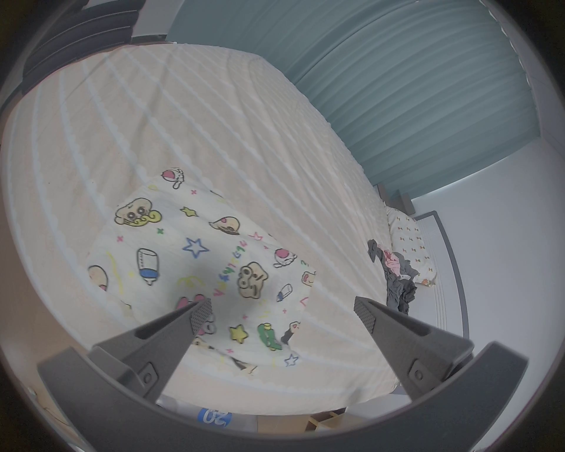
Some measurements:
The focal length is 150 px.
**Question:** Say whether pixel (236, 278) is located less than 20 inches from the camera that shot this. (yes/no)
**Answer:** Yes

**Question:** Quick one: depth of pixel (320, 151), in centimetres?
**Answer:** 61.7 centimetres from the camera.

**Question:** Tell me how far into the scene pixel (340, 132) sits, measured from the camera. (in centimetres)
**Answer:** The depth is 121.4 centimetres.

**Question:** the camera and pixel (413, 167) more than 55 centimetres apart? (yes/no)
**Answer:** Yes

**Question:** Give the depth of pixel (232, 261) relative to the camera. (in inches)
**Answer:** Looks like 7.1 inches.

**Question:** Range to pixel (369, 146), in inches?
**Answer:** 47.8 inches or so.

